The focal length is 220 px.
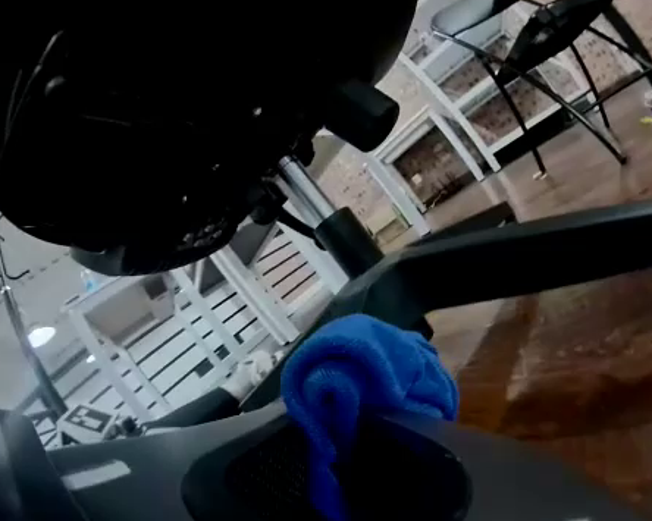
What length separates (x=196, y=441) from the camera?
0.161 ft

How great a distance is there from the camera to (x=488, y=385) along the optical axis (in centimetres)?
17.6

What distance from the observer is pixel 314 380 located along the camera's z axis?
0.077 metres

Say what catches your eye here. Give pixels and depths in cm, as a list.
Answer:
- blue cloth (363, 377): 8.1 cm

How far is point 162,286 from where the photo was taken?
104.4 cm

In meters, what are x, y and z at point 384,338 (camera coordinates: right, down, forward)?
(0.025, 0.033, 0.090)

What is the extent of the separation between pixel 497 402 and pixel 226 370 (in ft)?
5.901

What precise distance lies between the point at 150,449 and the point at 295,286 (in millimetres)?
2756

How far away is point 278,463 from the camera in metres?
0.061

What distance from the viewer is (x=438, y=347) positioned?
0.969 ft

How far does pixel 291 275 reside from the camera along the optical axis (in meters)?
2.798

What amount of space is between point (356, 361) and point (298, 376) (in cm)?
2.4

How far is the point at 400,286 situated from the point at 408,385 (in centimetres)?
12.2

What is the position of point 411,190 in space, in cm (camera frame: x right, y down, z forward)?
(99.4, -84.2, 248.3)

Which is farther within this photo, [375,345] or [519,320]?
[519,320]

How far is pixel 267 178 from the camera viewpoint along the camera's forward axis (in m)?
0.284

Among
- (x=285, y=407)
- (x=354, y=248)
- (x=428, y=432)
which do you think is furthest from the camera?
(x=354, y=248)

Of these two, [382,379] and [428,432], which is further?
[382,379]
